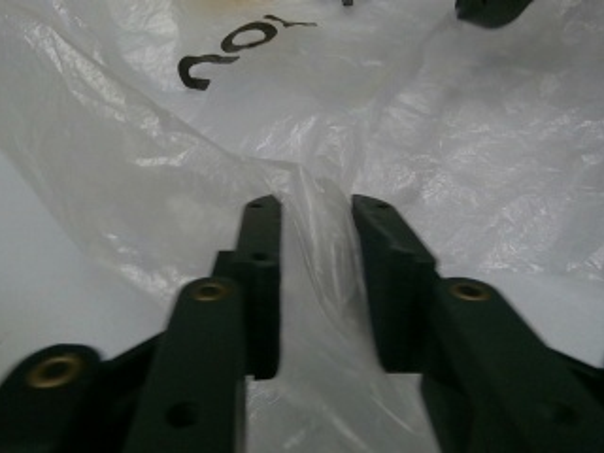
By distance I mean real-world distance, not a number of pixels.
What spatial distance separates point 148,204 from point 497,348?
0.128 m

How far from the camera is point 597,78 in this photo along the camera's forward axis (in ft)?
0.593

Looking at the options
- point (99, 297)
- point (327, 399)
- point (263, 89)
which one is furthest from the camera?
point (263, 89)

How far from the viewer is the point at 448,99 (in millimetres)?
179

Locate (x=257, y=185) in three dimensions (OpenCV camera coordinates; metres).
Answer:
(-0.016, -0.015, 0.149)

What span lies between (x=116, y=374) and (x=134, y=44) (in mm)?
186

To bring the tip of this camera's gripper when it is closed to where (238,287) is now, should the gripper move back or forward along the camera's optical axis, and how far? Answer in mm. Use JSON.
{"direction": "back", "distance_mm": 39}

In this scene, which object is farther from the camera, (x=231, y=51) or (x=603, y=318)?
(x=231, y=51)

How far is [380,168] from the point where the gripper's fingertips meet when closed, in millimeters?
63

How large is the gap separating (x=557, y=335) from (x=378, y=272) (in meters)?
0.066

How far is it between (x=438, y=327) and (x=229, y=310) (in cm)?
3.6

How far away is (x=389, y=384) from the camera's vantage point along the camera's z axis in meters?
0.104

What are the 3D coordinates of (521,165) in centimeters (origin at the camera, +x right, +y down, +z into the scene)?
(8.5, -2.4, 16.1)

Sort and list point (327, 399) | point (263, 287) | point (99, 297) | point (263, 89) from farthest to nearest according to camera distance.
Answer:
point (263, 89)
point (99, 297)
point (327, 399)
point (263, 287)

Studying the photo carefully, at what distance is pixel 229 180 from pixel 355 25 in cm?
11.4

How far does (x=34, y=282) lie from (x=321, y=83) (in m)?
0.145

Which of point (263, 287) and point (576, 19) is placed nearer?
point (263, 287)

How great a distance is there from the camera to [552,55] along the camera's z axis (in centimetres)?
18.8

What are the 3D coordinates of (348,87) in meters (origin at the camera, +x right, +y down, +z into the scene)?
(0.021, -0.063, 0.185)

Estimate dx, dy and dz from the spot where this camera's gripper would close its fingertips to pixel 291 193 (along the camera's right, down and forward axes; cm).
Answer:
(-0.9, -1.9, 2.5)

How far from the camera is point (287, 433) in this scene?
0.330 feet

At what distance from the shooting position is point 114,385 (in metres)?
0.062

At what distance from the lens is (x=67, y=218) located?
15.9 centimetres

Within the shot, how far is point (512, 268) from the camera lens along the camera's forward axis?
0.432 feet

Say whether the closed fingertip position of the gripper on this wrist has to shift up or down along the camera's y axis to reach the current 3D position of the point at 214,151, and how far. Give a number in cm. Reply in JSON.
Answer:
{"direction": "up", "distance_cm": 3.7}

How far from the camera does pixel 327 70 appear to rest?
0.191 metres
